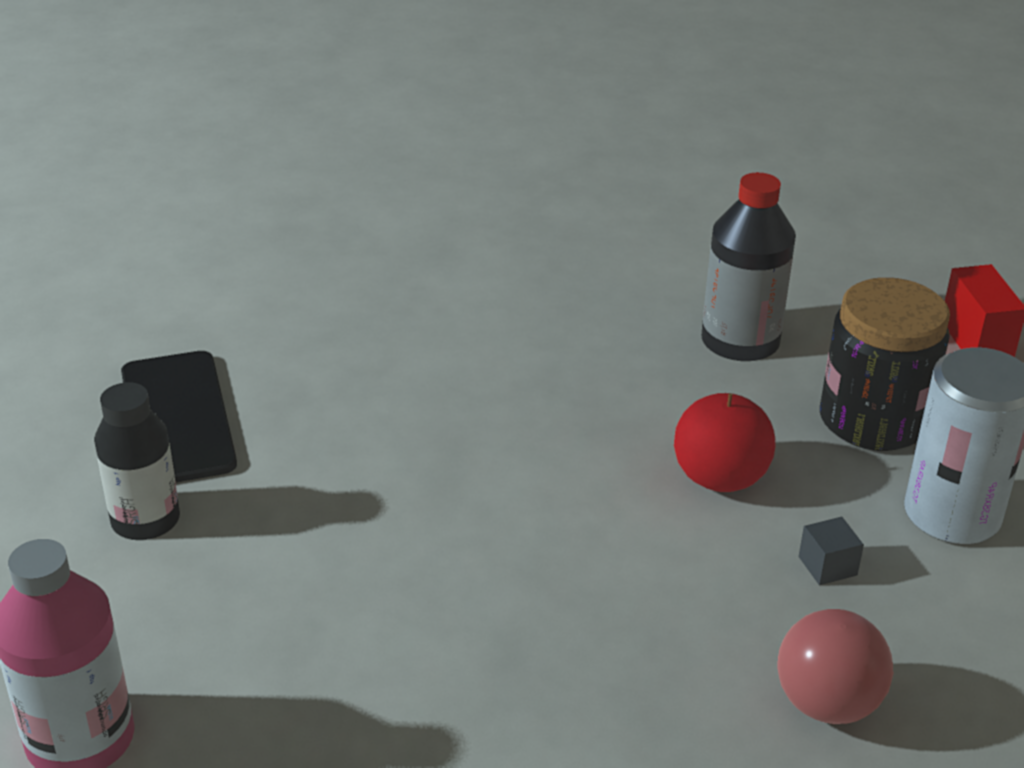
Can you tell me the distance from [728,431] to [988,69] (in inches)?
29.97

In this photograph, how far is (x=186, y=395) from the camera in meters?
1.149

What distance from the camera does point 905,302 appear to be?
1088mm

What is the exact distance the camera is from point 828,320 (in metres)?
1.251

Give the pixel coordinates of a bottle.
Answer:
(135,464)

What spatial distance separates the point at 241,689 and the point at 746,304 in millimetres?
482

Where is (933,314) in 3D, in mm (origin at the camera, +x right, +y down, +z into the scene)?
(293, -48, 1077)

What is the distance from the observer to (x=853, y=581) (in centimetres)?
101.6

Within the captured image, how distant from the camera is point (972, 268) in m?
1.223

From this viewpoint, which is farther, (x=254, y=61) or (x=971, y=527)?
(x=254, y=61)

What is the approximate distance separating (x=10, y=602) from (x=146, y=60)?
2.977ft

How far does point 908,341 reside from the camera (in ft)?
3.474

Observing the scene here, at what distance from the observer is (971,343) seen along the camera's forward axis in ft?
3.946

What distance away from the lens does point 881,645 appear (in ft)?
2.932

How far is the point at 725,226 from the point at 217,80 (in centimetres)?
64.6

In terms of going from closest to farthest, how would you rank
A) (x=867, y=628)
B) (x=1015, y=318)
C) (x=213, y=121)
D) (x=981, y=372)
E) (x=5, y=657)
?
(x=5, y=657)
(x=867, y=628)
(x=981, y=372)
(x=1015, y=318)
(x=213, y=121)

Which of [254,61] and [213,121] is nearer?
[213,121]

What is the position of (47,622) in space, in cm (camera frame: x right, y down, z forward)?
(-24.6, 12.6, 82.1)
